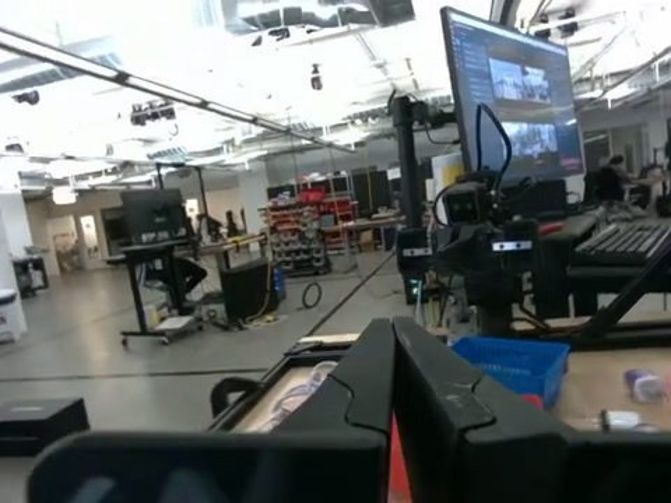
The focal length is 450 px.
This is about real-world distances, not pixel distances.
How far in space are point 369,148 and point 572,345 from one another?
16.053ft

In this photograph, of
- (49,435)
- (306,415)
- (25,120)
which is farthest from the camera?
(25,120)

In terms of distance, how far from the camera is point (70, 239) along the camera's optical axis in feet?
18.68

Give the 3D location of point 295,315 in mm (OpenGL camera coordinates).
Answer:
(-385, -625, -4457)

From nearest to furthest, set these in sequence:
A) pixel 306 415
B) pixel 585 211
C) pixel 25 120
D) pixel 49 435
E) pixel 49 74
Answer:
1. pixel 306 415
2. pixel 585 211
3. pixel 49 435
4. pixel 49 74
5. pixel 25 120

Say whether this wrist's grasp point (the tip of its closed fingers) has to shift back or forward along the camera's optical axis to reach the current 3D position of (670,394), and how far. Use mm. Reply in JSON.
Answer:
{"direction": "forward", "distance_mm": 385}

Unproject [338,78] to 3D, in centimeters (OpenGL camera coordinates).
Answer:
(4.4, 190.0, -499.8)

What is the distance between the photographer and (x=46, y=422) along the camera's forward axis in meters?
2.44

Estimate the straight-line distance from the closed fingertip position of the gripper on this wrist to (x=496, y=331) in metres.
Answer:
0.67

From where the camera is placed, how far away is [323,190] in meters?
5.45

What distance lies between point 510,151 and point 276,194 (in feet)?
14.93

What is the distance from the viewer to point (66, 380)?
351.9cm

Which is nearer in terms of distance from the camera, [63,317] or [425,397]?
[425,397]

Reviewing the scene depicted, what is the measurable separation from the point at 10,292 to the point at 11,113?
6.242 ft

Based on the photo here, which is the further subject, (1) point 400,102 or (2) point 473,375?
(1) point 400,102

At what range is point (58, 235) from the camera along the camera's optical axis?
223.36 inches

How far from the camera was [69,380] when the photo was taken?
3.51 metres

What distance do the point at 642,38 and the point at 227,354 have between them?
5.00 m

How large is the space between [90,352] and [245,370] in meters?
1.85

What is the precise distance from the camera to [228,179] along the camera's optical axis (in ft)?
17.98

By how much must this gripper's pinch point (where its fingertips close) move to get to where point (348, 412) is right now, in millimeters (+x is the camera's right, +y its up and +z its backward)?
(-12, -2, 48)

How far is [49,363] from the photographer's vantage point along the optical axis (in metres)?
4.00

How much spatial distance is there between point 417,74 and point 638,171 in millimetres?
2544

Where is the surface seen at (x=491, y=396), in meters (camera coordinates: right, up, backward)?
(0.023, -0.021, -0.066)

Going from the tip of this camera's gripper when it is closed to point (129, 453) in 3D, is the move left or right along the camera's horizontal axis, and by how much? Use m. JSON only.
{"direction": "left", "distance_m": 0.030}

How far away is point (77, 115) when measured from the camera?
16.857 feet

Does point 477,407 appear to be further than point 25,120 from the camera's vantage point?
No
